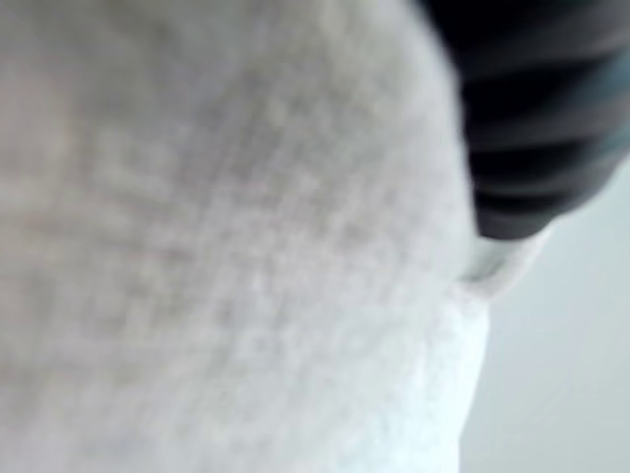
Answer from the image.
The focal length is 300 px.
Depth estimate for the grey cushion near 217,247, please. Report lengths in cm. No need to be exact.
around 5 cm
Estimate the distance from the camera to the spot at 327,291. Report lengths in cm. No need to be exact.
around 6 cm
Please report the distance between the lens and the spot at 446,106. Report lengths in cm. No need to be exact.
around 6 cm
Tell me the distance from the viewpoint to the spot at 592,23. Report lengths in cm. No need to be exact.
around 4 cm
Camera-to-spot at 230,372 range? Report lengths in cm. No need to be exact.
around 5 cm
How far off is the spot at 248,351 from whoever took this picture? Report lengths in cm. No need to be exact.
around 5 cm
